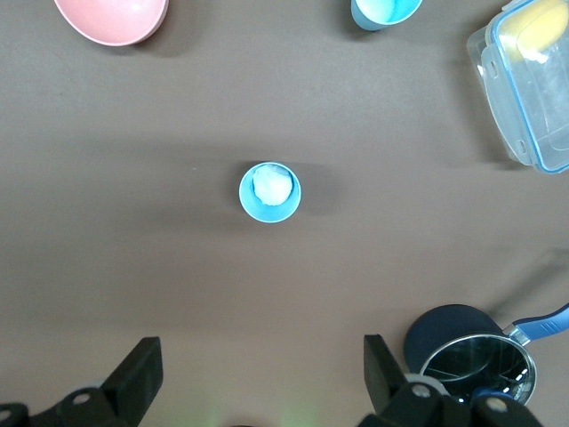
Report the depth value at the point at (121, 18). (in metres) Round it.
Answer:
I'd estimate 0.43 m.
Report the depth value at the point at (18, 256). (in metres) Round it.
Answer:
I'd estimate 0.55 m.
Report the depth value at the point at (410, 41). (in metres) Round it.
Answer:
I'd estimate 0.44 m.
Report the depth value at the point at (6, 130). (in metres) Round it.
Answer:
I'd estimate 0.49 m.
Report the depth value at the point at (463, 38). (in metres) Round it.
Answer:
I'd estimate 0.44 m.
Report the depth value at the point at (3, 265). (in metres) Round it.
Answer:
I'd estimate 0.55 m.
